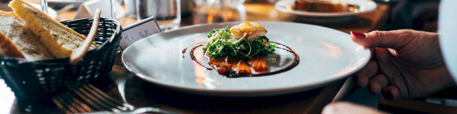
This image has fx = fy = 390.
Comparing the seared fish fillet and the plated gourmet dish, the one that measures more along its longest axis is the plated gourmet dish.
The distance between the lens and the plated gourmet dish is 43.5 centimetres.
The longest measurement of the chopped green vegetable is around 7.6 centimetres.
